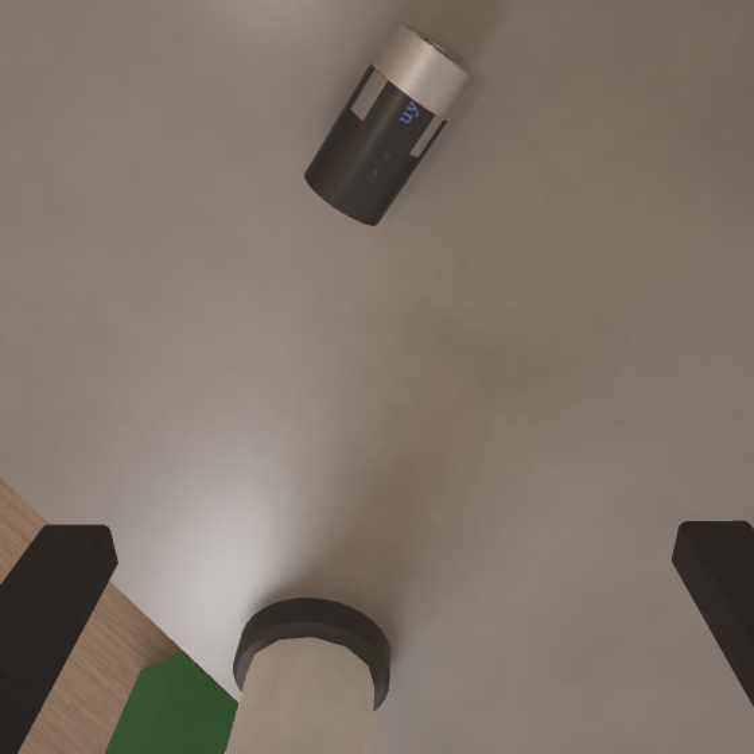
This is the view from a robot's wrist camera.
Is my hand nearer to point (x=74, y=284) or to the battery? the battery
What's the fingertip-to-target distance if the target is point (x=528, y=30)? In cm, please. Roughly is fine. ~21 centimetres
What advance is still needed to bring the fingertips level with point (x=163, y=70)? In cm, please. Roughly is fine. ~20 centimetres
